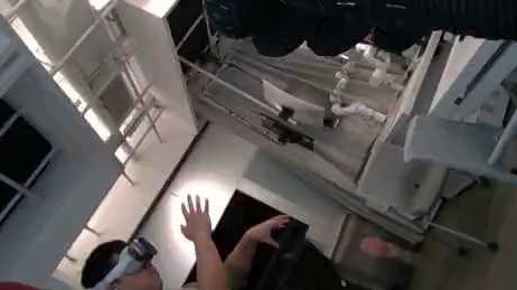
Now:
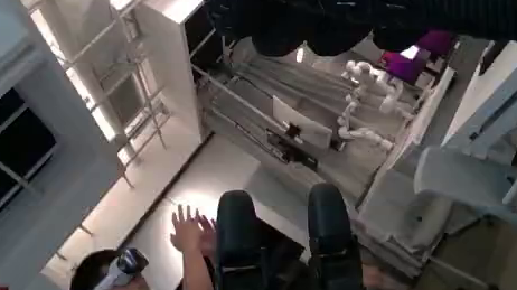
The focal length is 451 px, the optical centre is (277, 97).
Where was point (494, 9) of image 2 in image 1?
on the gripper
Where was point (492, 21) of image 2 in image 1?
on the gripper
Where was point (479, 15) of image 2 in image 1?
on the gripper
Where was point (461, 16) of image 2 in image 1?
on the gripper
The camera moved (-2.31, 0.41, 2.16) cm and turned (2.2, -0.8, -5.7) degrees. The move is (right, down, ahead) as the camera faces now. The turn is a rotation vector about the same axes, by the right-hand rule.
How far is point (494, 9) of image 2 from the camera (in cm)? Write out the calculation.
Match in image 1: it moves with the camera, so can't triangulate
Depth by eye ≈ 6.4 cm
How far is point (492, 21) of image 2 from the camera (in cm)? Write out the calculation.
Match in image 1: it moves with the camera, so can't triangulate
Depth by eye ≈ 6.5 cm
